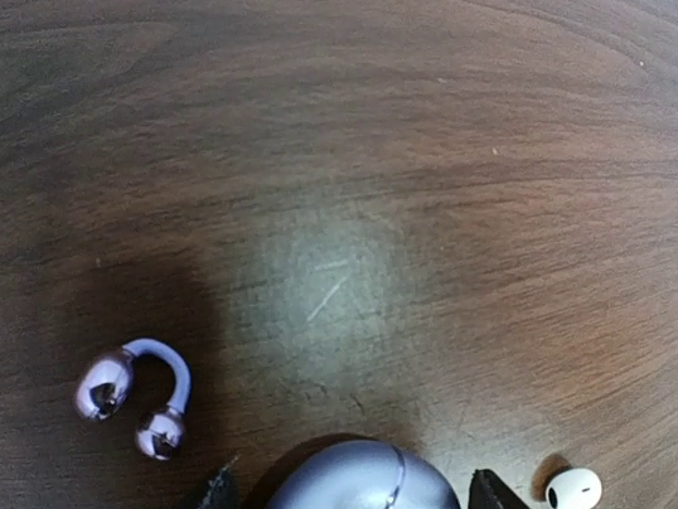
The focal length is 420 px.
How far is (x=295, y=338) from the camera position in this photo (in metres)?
0.10

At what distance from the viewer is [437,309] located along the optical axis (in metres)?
0.11

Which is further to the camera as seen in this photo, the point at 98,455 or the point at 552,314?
the point at 552,314

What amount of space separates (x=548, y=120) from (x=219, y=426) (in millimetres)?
144

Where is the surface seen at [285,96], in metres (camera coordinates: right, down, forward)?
(-0.015, -0.044, 0.113)

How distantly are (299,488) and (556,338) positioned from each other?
0.298ft

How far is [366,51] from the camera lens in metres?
0.12

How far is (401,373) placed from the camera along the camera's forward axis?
10.8cm

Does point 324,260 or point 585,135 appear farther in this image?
point 585,135

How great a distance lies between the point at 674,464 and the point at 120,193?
0.763 feet

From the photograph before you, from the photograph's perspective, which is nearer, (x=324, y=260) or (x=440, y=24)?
(x=324, y=260)

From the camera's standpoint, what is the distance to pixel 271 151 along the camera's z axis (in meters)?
0.11

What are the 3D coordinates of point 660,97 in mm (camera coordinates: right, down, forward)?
(159, -80, 159)

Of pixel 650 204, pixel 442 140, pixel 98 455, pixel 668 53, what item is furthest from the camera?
pixel 668 53

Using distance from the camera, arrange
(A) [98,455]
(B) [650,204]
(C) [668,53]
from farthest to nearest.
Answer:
(C) [668,53] > (B) [650,204] > (A) [98,455]

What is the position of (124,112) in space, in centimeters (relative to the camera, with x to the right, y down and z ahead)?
(-5.9, -3.9, 10.2)

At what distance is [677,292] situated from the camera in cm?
14.1

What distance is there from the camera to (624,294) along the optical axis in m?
0.13

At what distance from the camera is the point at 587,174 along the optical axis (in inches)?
5.33

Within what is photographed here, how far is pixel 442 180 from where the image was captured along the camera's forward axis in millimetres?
120

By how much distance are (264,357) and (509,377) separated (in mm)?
72

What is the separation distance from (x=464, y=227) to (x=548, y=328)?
4.3cm
